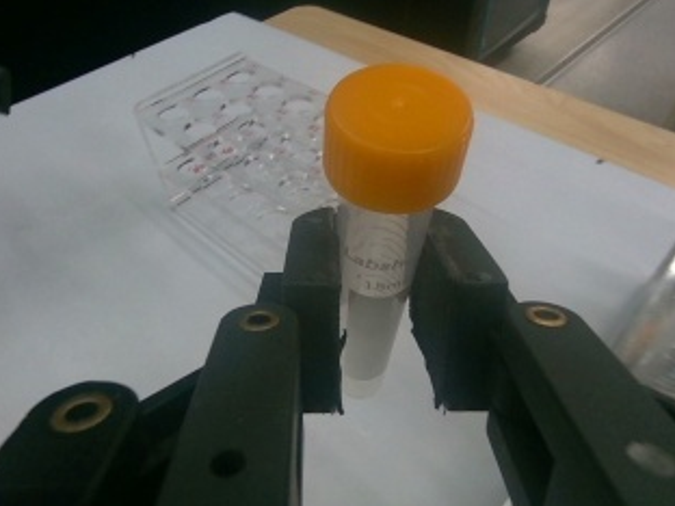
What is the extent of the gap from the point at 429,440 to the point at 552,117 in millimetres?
307

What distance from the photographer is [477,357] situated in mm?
81

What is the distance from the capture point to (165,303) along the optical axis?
0.839ft

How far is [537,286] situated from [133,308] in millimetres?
220

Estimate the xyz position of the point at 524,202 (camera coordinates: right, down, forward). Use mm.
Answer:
(119, -32, 297)

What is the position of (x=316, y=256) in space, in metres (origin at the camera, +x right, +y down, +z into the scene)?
(-0.004, 0.001, 0.084)

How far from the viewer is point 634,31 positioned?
1.99 metres

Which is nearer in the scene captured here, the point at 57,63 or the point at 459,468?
the point at 459,468

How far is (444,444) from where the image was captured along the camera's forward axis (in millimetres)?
202

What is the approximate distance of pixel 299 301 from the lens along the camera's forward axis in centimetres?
7.8

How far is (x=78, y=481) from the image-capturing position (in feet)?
0.16

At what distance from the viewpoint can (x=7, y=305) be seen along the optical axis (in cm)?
25.8

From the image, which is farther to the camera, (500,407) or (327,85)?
(327,85)

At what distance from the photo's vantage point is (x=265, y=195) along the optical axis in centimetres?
21.0

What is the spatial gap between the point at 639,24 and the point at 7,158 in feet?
8.12

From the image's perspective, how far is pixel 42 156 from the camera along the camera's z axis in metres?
0.35

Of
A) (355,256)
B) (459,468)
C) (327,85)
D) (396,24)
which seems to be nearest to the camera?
(355,256)

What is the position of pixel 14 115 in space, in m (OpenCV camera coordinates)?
(-0.265, -0.113, 0.384)

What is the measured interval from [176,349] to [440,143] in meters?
0.21

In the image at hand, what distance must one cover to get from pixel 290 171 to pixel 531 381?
17.1 cm

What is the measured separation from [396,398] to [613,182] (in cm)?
21.1

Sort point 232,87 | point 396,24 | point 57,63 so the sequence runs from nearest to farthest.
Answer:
point 232,87
point 57,63
point 396,24

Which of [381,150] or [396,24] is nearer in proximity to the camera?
[381,150]
